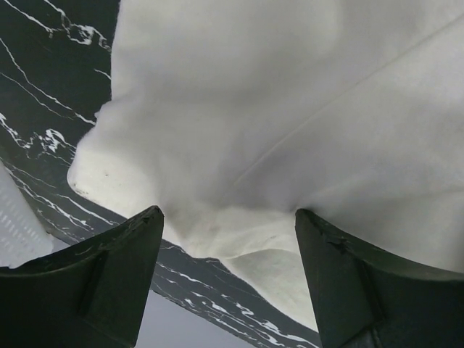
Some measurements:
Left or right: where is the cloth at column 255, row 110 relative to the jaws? right
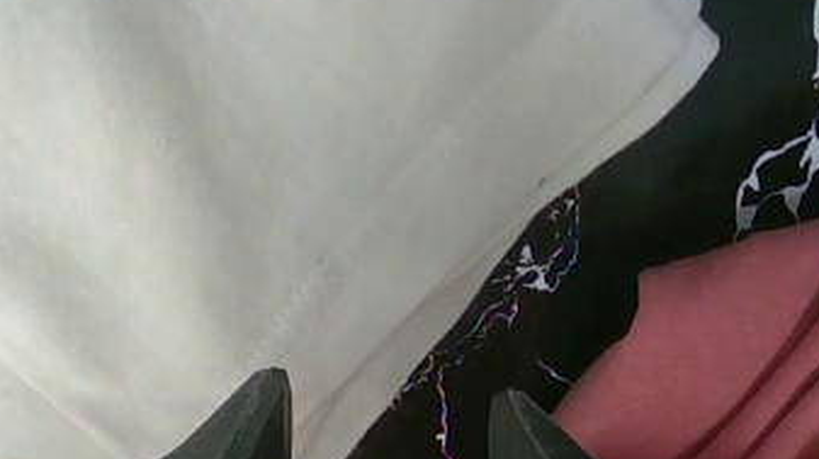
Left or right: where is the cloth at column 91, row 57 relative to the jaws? left
